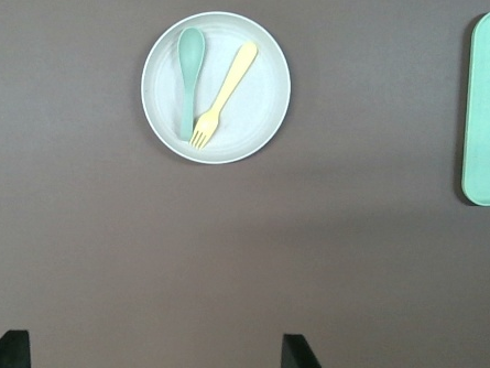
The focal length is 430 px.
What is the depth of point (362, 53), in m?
0.581
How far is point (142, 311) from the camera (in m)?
0.635
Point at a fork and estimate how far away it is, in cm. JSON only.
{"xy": [222, 95], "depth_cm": 58.5}
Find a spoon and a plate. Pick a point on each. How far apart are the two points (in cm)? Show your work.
Spoon: pixel (188, 76), depth ≈ 57.6 cm
Plate: pixel (258, 115), depth ≈ 59.2 cm
Difference in the image plane ≈ 10.8 cm
Depth difference = 59.2 - 57.6 = 1.6 cm
Distance = sqrt(difference in the image plane^2 + depth difference^2) = sqrt(10.8^2 + 1.6^2) = 10.9 cm
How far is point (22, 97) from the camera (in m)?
0.594
